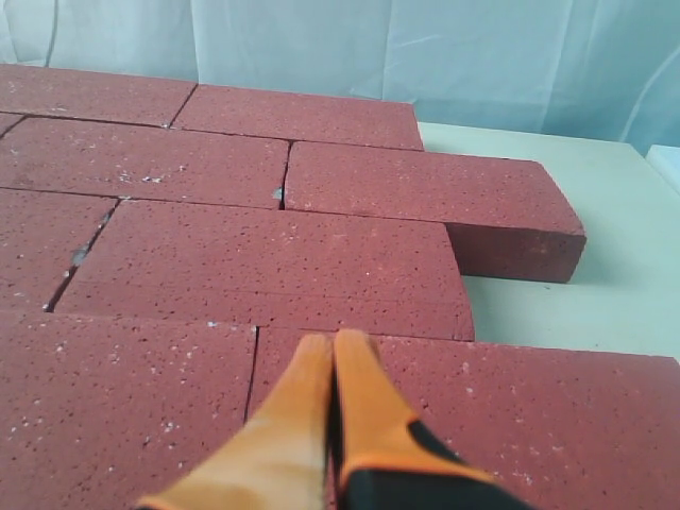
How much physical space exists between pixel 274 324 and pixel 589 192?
413 millimetres

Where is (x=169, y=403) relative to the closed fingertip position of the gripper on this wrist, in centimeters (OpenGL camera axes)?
(-7.7, -4.7, -12.3)

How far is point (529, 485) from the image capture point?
0.753ft

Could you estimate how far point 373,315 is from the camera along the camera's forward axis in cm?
31.0

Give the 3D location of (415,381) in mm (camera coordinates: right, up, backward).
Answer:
(40, -76, -268)

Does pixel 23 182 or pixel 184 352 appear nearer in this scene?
pixel 184 352

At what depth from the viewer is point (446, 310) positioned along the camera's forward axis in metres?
0.32

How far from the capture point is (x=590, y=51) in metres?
0.62

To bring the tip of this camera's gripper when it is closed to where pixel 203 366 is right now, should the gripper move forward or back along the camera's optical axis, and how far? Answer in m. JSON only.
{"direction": "forward", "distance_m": 0.142}

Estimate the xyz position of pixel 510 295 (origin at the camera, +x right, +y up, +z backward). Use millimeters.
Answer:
(136, -50, -413)

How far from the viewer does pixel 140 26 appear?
0.64 m

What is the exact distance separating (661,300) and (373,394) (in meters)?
0.42

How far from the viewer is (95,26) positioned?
64.3 cm

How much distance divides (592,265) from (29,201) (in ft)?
1.47

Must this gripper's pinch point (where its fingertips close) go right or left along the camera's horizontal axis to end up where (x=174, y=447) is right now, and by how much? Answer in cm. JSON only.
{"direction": "left", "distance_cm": 7.0}

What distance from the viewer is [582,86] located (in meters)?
0.65

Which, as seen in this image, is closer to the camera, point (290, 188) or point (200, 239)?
point (200, 239)

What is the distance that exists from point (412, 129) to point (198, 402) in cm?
37.2

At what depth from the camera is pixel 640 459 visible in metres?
0.24

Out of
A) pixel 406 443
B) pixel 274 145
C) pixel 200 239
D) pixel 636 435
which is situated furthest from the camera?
pixel 274 145

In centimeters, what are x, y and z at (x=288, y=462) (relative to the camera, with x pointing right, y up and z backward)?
(-0.6, -3.0, -6.8)

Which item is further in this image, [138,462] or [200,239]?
[200,239]

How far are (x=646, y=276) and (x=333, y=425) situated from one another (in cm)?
43.8

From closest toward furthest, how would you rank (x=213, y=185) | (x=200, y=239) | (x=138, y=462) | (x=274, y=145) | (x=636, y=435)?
(x=138, y=462), (x=636, y=435), (x=200, y=239), (x=213, y=185), (x=274, y=145)

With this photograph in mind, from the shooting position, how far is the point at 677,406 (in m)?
0.27

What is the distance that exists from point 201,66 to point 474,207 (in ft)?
1.36

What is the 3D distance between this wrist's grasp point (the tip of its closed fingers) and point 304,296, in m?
0.20
